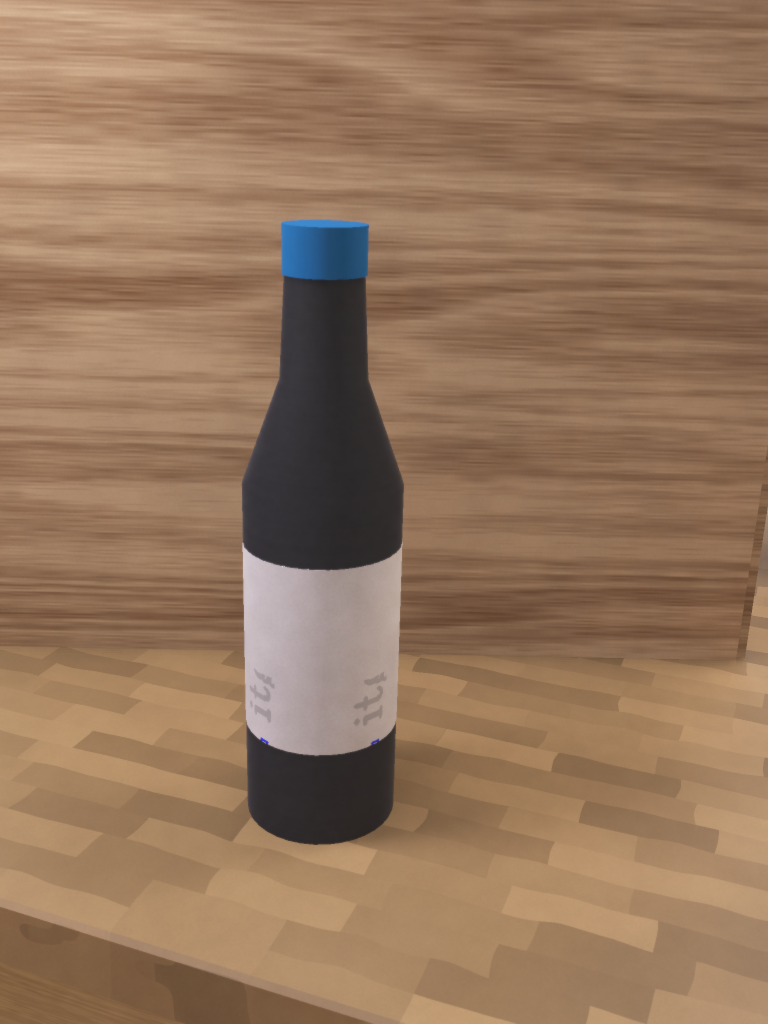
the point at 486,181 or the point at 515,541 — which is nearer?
the point at 486,181

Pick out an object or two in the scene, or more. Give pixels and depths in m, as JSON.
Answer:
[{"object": "bottle", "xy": [322, 560], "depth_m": 0.382}]

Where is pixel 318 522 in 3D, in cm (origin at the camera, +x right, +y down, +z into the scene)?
(-2.3, 0.4, 37.7)

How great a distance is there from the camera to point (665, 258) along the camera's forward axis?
508 mm

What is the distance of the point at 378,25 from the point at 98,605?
31.2cm

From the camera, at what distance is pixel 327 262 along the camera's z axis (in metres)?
0.363

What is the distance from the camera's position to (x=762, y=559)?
0.719 meters

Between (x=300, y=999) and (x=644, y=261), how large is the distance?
349mm

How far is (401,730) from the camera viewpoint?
503mm

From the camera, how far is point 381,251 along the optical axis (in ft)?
1.660

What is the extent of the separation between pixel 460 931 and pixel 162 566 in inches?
10.09

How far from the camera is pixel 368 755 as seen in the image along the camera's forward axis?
417 millimetres

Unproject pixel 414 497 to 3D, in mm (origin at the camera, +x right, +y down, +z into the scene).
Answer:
(15, -7, 546)

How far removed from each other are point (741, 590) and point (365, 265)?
29.8 cm

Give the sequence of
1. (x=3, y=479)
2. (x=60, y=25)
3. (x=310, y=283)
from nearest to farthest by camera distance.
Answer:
1. (x=310, y=283)
2. (x=60, y=25)
3. (x=3, y=479)

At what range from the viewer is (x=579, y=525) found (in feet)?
1.811

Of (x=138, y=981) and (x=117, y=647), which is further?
(x=117, y=647)

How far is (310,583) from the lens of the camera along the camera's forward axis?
38.5 cm
